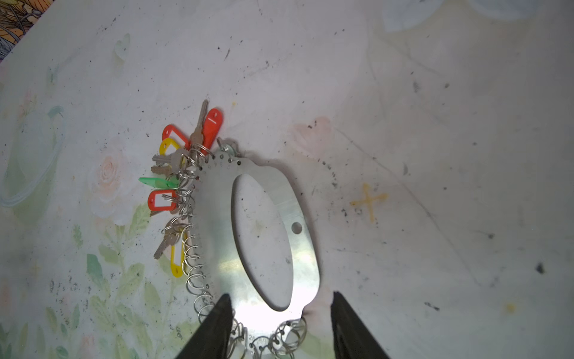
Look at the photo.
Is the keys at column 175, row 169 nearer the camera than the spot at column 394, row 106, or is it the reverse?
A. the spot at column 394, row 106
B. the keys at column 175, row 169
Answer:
A
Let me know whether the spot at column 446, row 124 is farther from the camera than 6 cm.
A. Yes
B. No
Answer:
A
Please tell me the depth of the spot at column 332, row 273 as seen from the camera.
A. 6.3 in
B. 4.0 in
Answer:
A
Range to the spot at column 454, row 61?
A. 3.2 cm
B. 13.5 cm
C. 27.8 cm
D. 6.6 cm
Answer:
B
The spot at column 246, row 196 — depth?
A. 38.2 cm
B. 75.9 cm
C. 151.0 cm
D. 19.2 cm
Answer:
D
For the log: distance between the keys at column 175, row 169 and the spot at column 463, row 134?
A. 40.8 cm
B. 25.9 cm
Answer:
B
